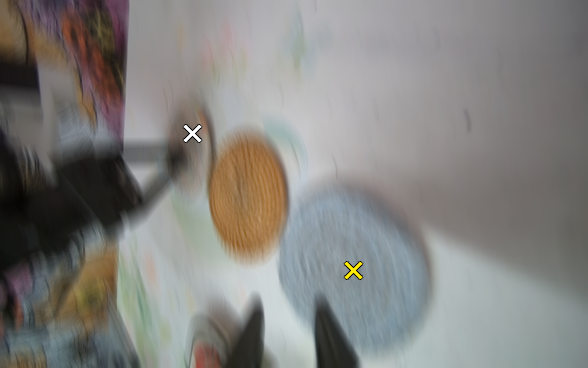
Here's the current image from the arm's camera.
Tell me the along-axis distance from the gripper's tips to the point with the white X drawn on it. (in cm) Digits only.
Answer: 18.3
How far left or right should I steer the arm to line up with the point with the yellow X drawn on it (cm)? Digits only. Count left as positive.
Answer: -4.4
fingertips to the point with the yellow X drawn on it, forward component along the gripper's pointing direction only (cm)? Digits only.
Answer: 3.6
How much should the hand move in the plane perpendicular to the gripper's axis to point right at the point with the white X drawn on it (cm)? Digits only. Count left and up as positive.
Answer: [10.9, 3.9]
